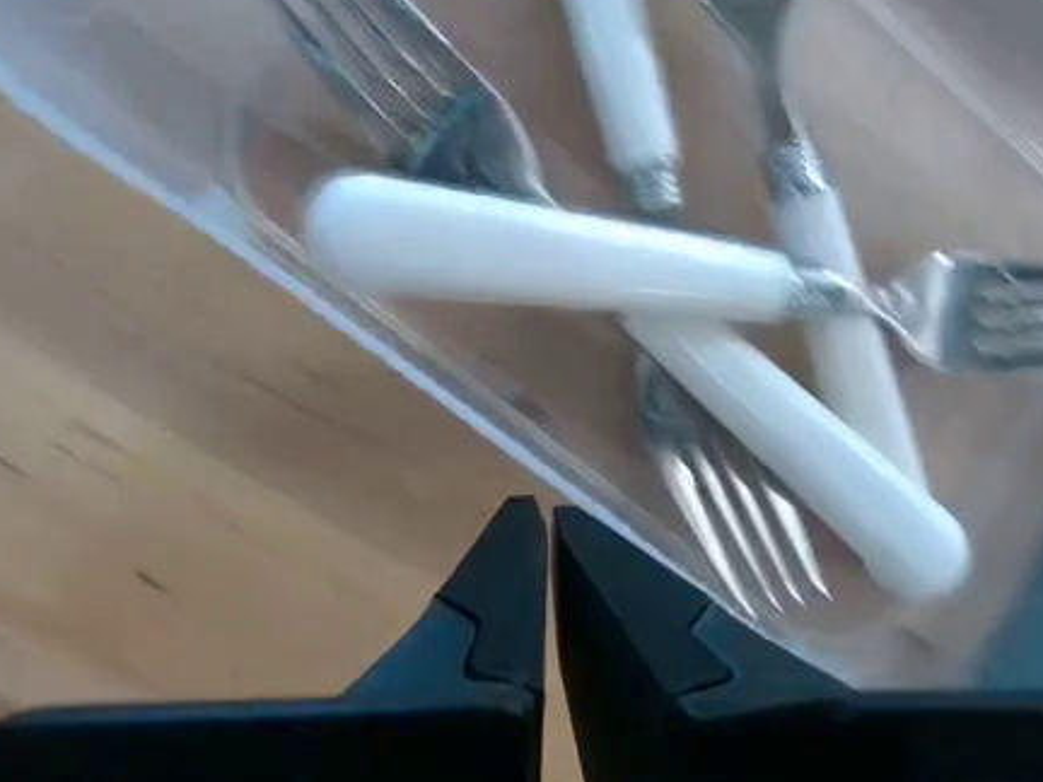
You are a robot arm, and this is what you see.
The real-world width of the handle at pixel column 870, row 503 is close to 16 millimeters.
The estimated length of the handle at pixel column 870, row 503 is 75 millimeters.
The fork at pixel column 387, row 61 and the handle at pixel column 870, row 503 are 126 millimeters apart.
